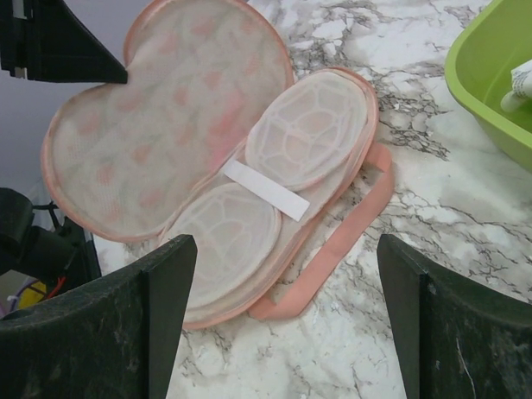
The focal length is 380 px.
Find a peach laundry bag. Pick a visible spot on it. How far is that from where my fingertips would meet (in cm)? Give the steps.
Where the fingertips would meet: pixel (284, 240), depth ≈ 14.9 cm
Peach laundry bag: pixel (213, 152), depth ≈ 46.4 cm
Forward = object depth - fingertip depth = 46.4 - 14.9 = 31.5 cm
Right of the fingertips ≈ -10.2 cm
Down from the fingertips ≈ -7.0 cm
Total distance = √(forward² + right² + down²) = √(31.5² + (-10.2)² + (-7.0)²) = 33.8 cm
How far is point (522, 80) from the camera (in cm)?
27.1
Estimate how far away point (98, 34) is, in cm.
64.9
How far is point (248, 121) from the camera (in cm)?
47.2
